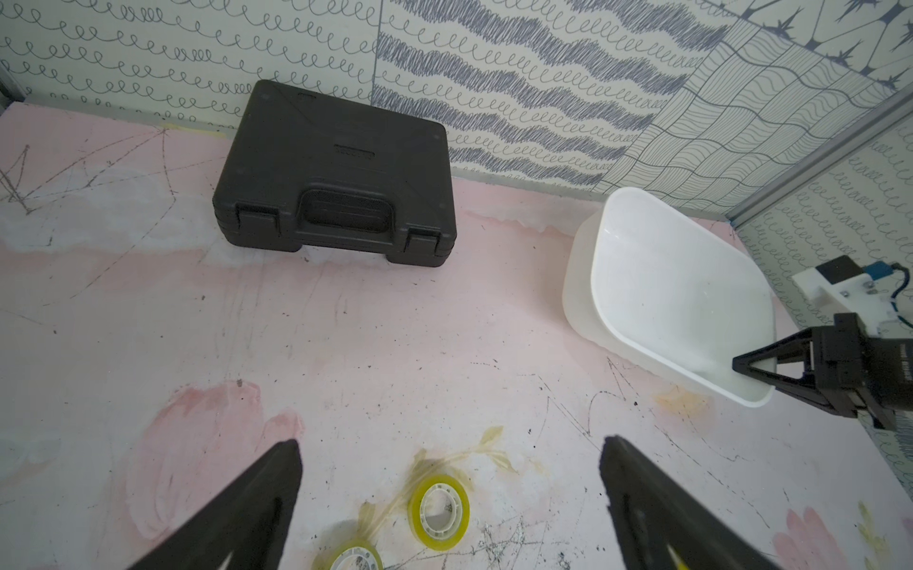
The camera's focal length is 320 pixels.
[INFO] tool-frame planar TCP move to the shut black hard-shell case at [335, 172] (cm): left by 12.0, up by 2.9
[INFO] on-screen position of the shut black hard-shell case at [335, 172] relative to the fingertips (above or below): above
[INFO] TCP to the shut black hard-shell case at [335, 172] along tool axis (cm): 28.2
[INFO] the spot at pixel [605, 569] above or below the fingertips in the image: below
